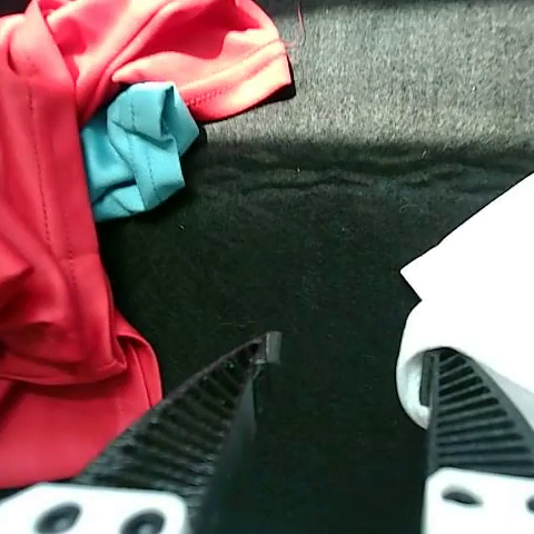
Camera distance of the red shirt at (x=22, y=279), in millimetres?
about 160 millimetres
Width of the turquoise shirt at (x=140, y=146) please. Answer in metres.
about 0.05 metres
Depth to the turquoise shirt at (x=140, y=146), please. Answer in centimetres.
about 21 centimetres
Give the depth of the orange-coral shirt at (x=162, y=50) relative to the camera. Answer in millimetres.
about 208 millimetres
